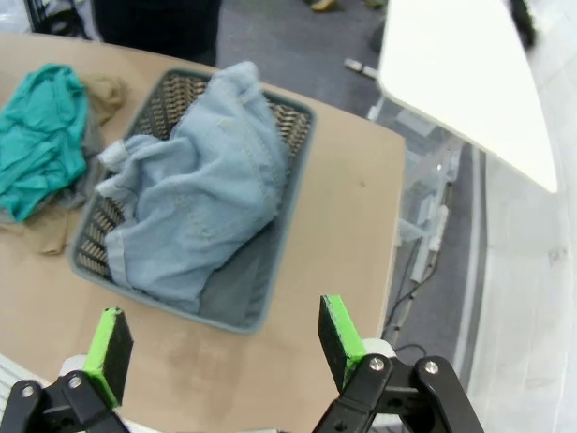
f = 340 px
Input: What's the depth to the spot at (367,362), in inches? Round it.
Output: 4
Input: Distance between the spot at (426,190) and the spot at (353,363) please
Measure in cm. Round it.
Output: 175
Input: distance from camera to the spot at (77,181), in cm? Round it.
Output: 44
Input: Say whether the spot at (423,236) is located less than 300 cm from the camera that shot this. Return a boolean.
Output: True
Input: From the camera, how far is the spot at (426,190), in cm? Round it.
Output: 169
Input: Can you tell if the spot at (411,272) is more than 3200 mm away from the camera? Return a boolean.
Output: False
